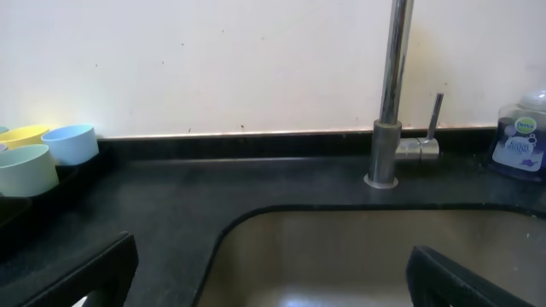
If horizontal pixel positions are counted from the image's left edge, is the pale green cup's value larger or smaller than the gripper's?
Smaller

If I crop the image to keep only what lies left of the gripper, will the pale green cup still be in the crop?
Yes

